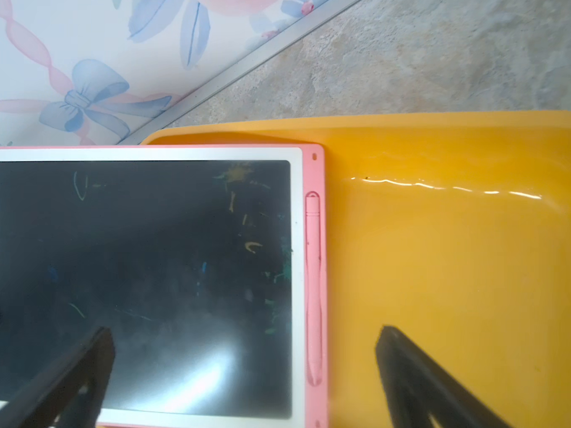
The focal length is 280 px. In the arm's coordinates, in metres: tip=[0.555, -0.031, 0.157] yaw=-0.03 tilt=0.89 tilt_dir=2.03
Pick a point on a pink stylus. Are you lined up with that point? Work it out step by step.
Pink stylus: pixel (311, 199)
Spot straight below the gripper: (349, 305)
Offset right in the image ≈ -0.006 m
Offset up in the image ≈ 0.066 m
Image right, in the arm's axes = (cos(yaw), sin(yaw)) = (cos(-0.03), sin(-0.03)) = (1.000, -0.030)
Image up, in the arm's axes = (-sin(yaw), cos(yaw)) = (0.030, 1.000)
Move = offset right × image right + offset up × image up = -0.006 × (1.000, -0.030) + 0.066 × (0.030, 1.000) = (-0.004, 0.066) m
New position = tip + move = (0.555, -0.031) + (-0.004, 0.066) = (0.551, 0.035) m
Length of the move = √((-0.004)² + 0.066²) = 0.066 m
Lined up (within 0.02 m)? 0.066 ≥ 0.02, so no
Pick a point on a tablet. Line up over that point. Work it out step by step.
Tablet: pixel (166, 245)
Spot straight below the gripper: (349, 305)
Offset right in the image ≈ -0.098 m
Offset up in the image ≈ 0.038 m
Image right, in the arm's axes = (cos(yaw), sin(yaw)) = (cos(-0.03), sin(-0.03)) = (1.000, -0.030)
Image up, in the arm's axes = (-sin(yaw), cos(yaw)) = (0.030, 1.000)
Move = offset right × image right + offset up × image up = -0.098 × (1.000, -0.030) + 0.038 × (0.030, 1.000) = (-0.097, 0.041) m
New position = tip + move = (0.555, -0.031) + (-0.097, 0.041) = (0.458, 0.010) m
Length of the move = √((-0.097)² + 0.041²) = 0.105 m
Lined up before the move (within 0.02 m)? 0.105 ≥ 0.02, so no
